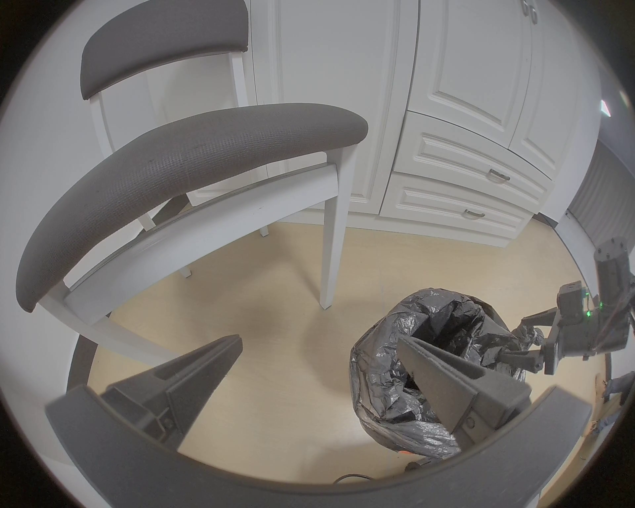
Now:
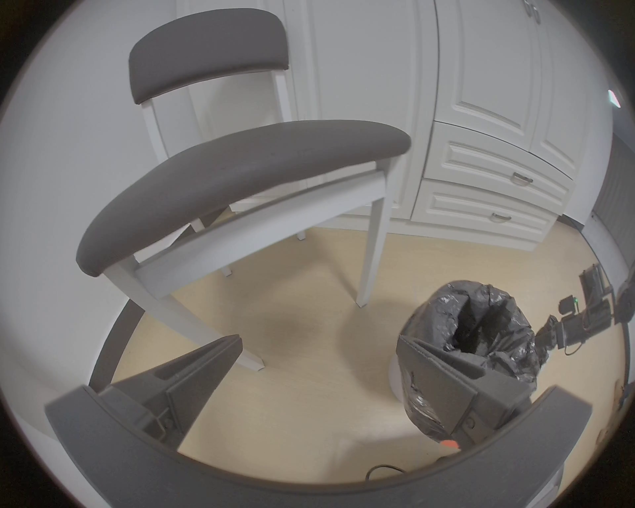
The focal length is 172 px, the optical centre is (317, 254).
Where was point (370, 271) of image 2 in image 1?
[329, 274]
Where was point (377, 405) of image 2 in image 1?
[344, 411]
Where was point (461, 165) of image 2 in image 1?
[435, 159]
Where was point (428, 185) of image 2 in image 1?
[398, 179]
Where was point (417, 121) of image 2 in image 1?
[388, 110]
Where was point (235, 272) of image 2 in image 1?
[195, 272]
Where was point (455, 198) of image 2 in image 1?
[427, 193]
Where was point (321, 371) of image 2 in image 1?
[284, 378]
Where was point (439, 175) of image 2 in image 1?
[410, 169]
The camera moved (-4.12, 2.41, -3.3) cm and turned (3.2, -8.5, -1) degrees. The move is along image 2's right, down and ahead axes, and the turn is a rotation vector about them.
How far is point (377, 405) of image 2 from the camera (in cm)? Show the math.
In image 1: (344, 411)
Lens distortion: too large to triangulate
Depth ≈ 29.9 cm
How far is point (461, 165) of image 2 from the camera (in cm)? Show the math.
In image 1: (435, 159)
Lens distortion: too large to triangulate
Depth ≈ 40.5 cm
